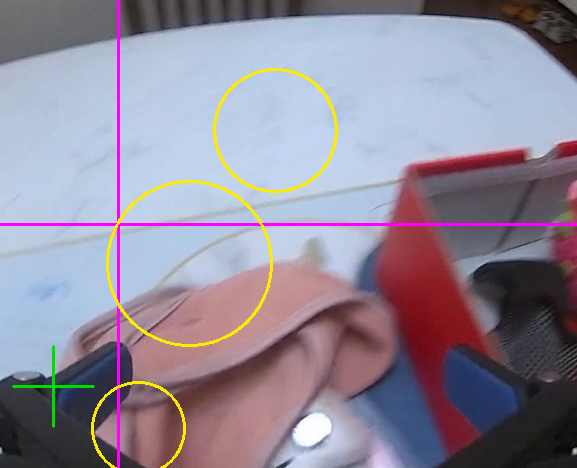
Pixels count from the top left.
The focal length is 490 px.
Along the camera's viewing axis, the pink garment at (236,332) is 0.26 m out.
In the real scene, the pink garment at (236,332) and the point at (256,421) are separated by 0.05 m, point to point.
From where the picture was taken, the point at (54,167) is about 0.39 m away.
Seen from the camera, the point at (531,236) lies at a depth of 0.34 m.
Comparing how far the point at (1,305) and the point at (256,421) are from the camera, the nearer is the point at (256,421).
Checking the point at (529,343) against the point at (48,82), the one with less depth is the point at (529,343).
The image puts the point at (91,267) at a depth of 0.33 m.
